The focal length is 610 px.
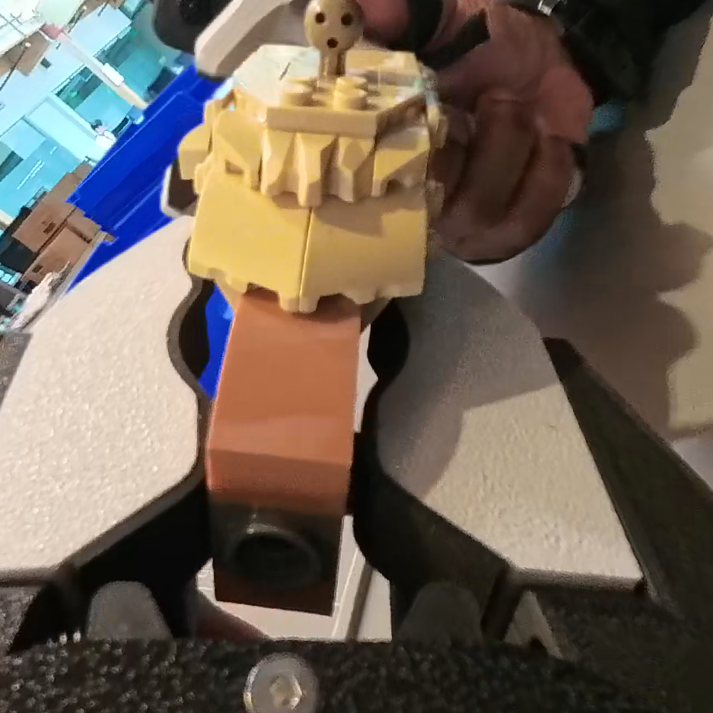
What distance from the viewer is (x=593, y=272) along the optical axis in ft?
0.805

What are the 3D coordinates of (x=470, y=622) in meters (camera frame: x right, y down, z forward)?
(0.010, 0.024, 0.062)

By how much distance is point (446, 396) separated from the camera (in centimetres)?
8.5

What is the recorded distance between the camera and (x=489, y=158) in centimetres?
21.3

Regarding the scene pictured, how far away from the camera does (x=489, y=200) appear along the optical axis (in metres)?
0.217

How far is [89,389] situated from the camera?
80 mm

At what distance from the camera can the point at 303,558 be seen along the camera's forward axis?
8.1 centimetres

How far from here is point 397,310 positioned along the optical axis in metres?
0.100

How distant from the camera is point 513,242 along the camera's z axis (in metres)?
0.232

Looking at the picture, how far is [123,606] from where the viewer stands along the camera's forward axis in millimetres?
60
